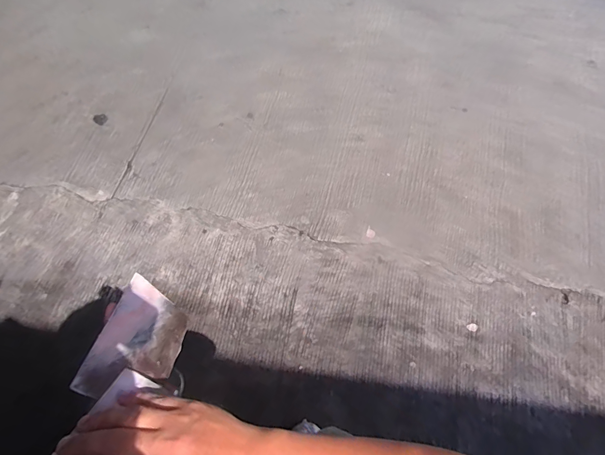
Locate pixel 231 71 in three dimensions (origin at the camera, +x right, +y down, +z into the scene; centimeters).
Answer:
(-40.5, -88.8, 210.1)

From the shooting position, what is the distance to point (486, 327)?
153.5 cm

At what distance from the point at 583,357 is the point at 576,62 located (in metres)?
1.67

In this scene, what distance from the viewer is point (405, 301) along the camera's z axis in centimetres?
157.7

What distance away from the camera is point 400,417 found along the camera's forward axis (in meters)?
1.32

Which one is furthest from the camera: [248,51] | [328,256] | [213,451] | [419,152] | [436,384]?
[248,51]

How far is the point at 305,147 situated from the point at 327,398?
116.5 cm

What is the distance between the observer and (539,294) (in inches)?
62.58

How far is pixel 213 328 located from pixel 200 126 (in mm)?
1076

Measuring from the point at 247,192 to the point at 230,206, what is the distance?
107mm

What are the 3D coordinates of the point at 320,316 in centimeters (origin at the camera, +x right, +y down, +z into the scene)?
(7.4, 37.4, 155.2)

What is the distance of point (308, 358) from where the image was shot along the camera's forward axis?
1477 mm

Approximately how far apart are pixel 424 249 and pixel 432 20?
4.881ft

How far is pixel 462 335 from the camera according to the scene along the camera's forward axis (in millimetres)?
1530

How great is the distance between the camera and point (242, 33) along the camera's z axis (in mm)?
2205

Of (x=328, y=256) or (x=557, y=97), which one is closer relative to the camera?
(x=328, y=256)

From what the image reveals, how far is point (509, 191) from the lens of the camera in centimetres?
179.5

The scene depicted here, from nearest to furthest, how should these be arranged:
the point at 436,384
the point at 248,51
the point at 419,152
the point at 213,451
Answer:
the point at 213,451 < the point at 436,384 < the point at 419,152 < the point at 248,51

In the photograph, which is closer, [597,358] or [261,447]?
[261,447]

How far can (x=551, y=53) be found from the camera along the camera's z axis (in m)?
2.14

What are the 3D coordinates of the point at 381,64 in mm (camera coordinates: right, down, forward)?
(445, -925, 2085)

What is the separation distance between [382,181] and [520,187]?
67.0 cm

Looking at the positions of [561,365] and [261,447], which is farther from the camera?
[561,365]
